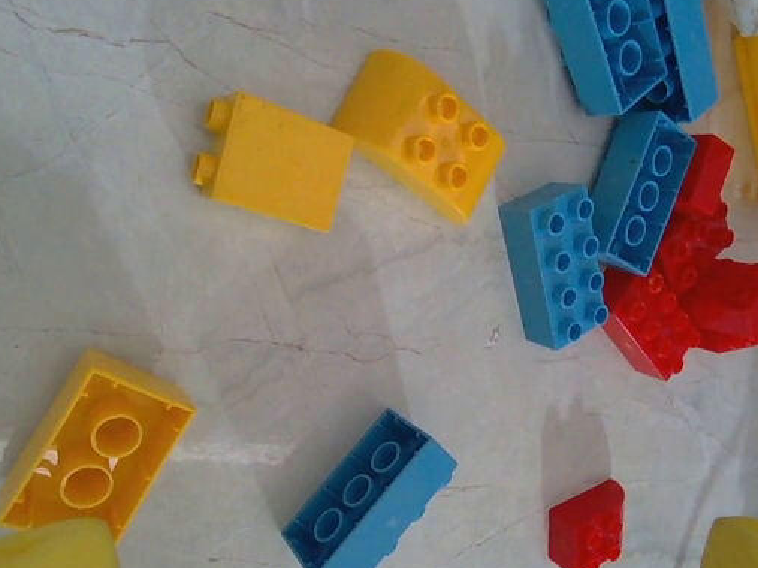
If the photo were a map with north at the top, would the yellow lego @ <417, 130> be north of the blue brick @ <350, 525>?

yes

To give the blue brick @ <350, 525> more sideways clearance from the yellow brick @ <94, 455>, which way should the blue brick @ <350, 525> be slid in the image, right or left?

right

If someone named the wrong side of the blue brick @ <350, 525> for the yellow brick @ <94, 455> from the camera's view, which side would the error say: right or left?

right

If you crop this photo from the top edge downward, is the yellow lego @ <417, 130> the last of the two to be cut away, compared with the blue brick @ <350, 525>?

no

